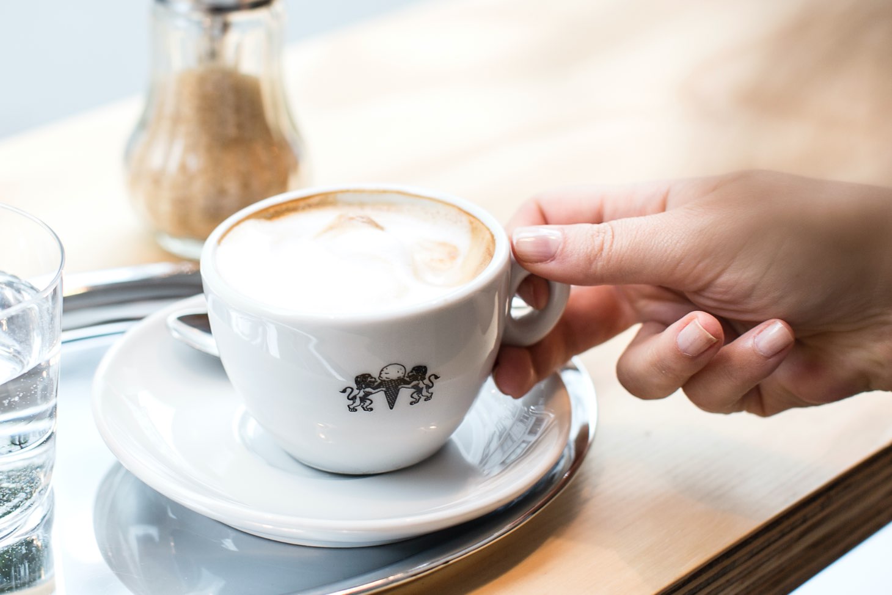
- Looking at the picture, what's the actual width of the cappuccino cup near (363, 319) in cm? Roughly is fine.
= 10
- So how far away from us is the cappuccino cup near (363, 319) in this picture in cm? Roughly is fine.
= 39
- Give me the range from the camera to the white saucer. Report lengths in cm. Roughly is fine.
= 42
